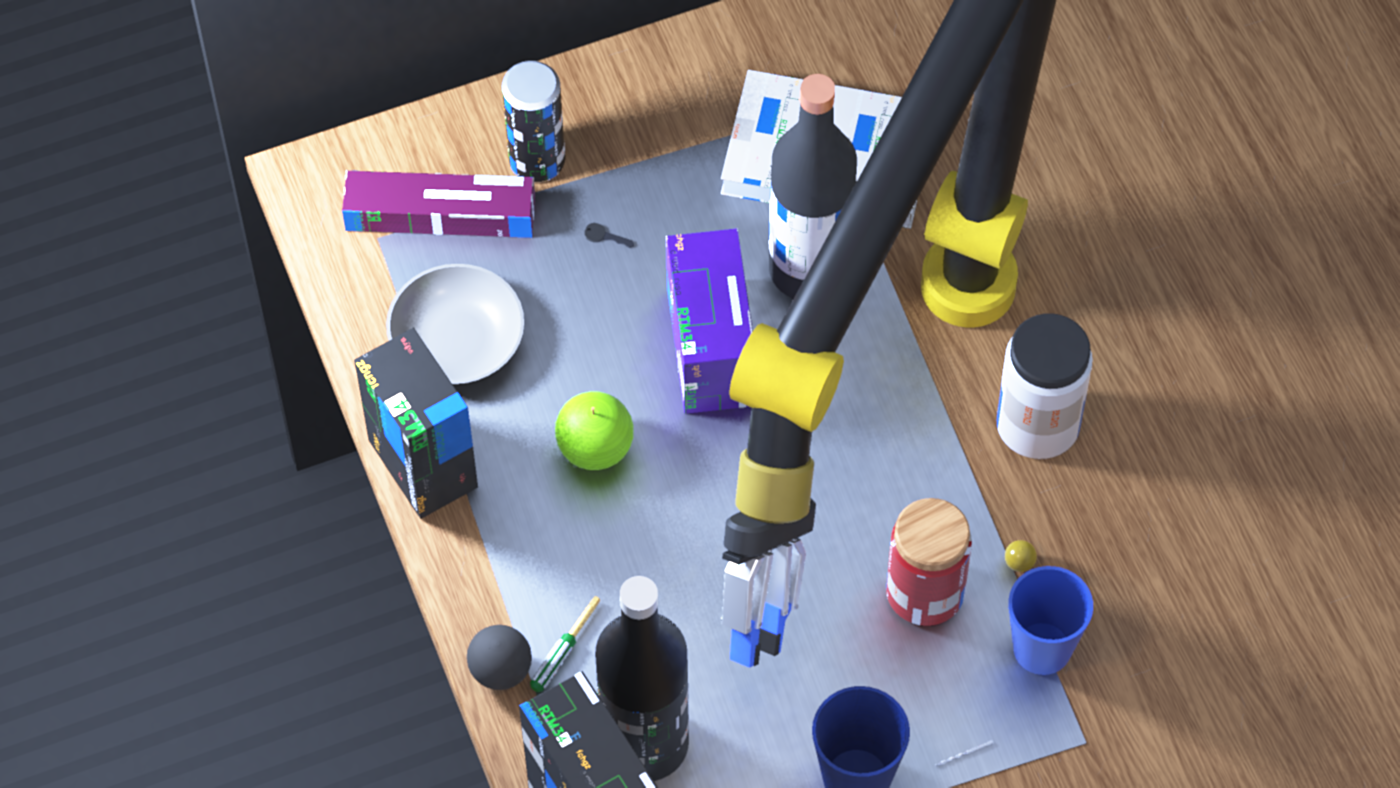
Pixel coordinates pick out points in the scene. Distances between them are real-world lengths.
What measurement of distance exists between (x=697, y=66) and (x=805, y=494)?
650mm

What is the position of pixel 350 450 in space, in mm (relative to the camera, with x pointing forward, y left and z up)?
(4125, 391, -63)

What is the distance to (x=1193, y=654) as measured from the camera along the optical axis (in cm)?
323.0

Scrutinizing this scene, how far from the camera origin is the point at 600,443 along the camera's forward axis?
3.267m

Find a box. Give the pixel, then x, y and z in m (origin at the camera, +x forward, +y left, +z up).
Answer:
[438,204], at (3.407, 0.241, 0.175)

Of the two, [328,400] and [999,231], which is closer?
[999,231]

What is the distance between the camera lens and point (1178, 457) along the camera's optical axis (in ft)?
10.899

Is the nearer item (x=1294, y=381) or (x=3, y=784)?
(x=1294, y=381)

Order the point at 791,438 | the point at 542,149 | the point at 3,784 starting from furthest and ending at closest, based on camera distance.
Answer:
the point at 3,784, the point at 542,149, the point at 791,438

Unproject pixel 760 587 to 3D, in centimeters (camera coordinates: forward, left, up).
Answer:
(304.0, -5.0, -15.9)

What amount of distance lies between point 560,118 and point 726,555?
0.562 meters

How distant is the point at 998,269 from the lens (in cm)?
336.4

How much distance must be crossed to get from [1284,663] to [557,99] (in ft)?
2.708

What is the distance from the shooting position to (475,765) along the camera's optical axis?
3952 mm

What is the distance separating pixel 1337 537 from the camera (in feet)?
10.773

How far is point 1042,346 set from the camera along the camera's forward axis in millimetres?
3211

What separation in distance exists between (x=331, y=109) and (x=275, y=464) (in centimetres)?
69.7

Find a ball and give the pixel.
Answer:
(499, 657)

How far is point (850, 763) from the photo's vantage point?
3.177 meters
